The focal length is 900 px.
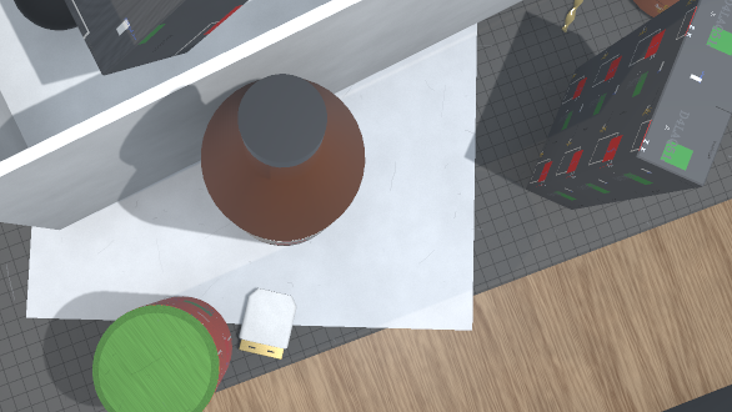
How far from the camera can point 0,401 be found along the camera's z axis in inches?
22.60

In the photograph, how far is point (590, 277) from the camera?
1398 millimetres

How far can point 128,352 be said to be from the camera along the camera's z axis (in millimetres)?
464

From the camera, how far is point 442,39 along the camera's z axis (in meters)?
0.61

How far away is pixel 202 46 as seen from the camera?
0.60 meters

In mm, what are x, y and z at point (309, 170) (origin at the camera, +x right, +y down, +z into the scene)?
(-23, -14, 357)

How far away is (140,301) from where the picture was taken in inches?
23.04

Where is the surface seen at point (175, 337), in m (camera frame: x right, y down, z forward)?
(-0.099, 0.069, 0.467)

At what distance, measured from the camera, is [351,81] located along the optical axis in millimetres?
592

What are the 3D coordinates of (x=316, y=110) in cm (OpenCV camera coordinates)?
(-1.7, -3.2, 30.0)

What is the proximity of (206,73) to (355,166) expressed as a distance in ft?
0.26

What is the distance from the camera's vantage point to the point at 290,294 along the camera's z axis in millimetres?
594

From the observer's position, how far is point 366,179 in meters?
0.60
